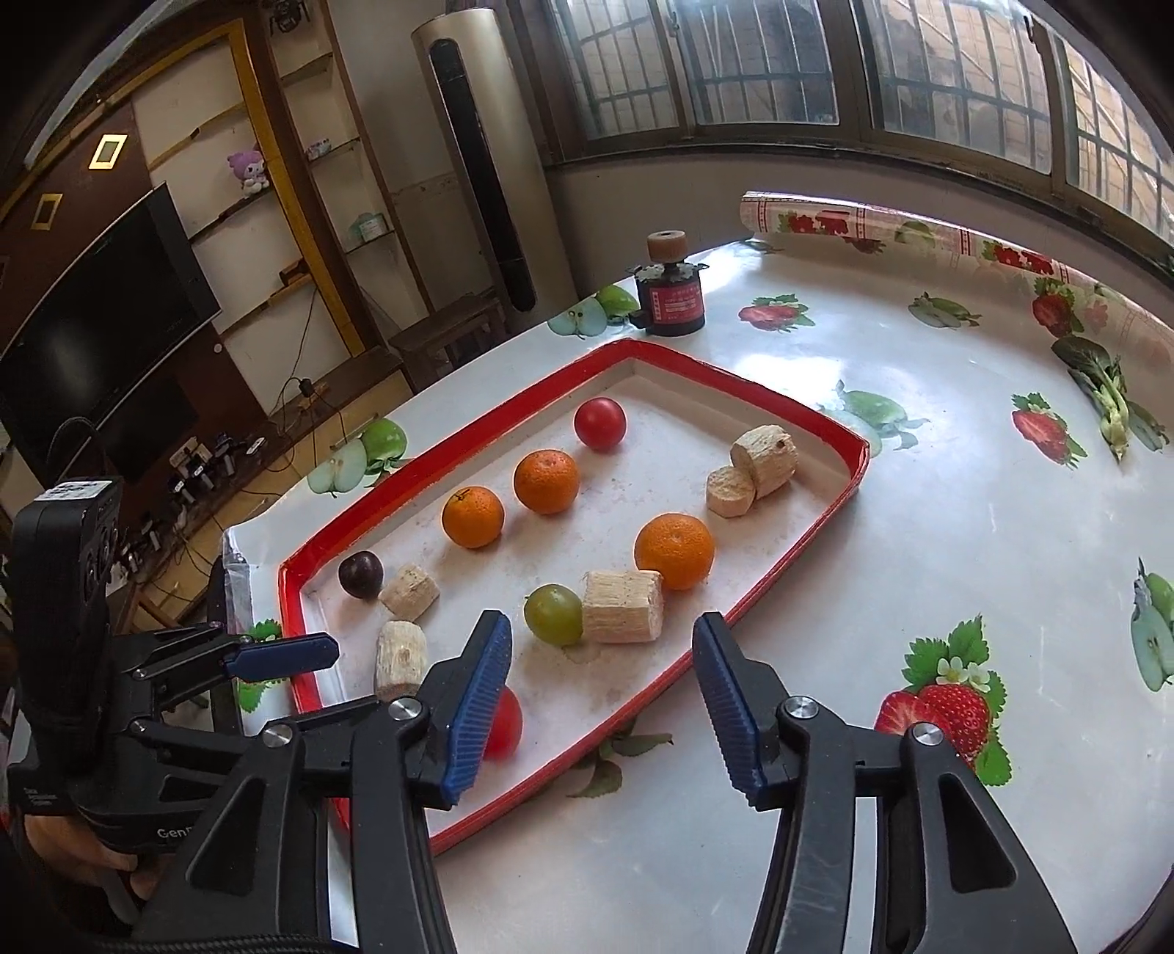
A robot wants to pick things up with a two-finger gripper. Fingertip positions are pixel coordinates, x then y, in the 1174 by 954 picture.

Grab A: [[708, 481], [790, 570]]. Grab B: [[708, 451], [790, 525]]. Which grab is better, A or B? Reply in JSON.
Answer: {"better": "B", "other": "blocked"}

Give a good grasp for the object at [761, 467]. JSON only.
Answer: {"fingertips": [[720, 458], [778, 514]]}

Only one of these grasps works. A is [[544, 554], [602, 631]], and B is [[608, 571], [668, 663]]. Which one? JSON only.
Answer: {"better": "B", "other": "finger_hits_object"}

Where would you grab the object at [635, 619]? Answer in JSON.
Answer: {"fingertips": [[574, 560], [664, 695]]}

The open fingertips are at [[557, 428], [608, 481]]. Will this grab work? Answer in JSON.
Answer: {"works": false, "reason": "slips"}

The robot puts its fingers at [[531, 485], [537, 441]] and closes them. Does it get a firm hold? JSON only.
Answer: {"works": false, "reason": "misses"}

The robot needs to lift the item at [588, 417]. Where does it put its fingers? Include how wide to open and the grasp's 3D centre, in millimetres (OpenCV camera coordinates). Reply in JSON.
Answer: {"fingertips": [[565, 428], [647, 449]], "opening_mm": 63, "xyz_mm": [3, -42, 280]}

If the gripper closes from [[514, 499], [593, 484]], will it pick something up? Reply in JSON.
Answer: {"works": true}

